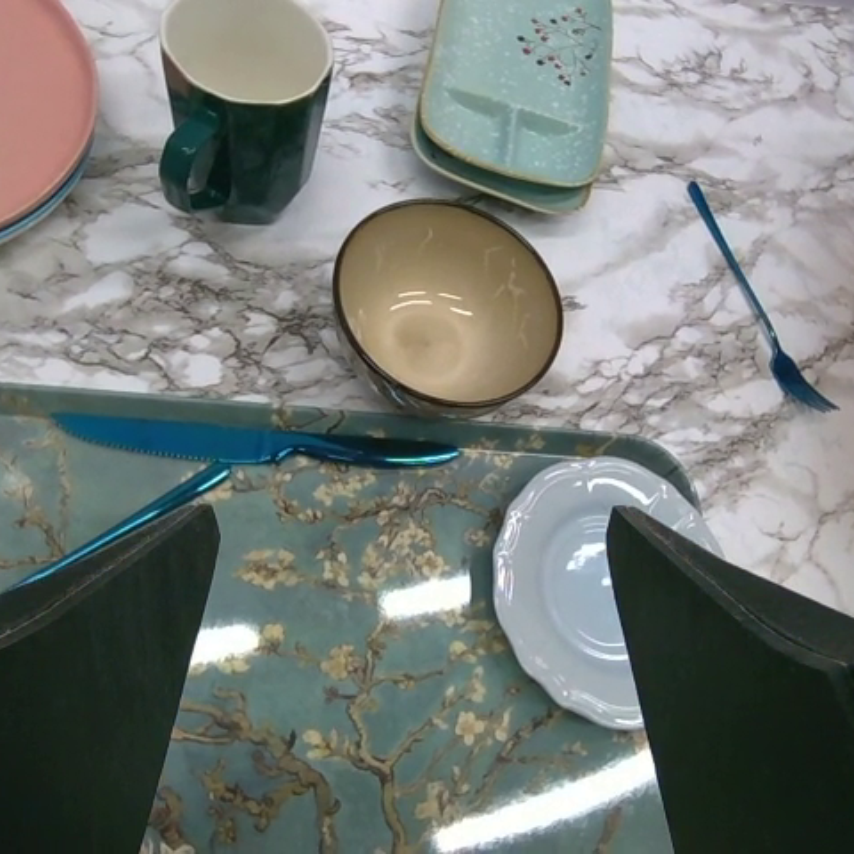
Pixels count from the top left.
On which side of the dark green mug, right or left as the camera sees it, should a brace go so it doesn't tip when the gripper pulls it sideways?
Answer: right
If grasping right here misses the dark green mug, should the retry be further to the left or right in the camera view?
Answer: left
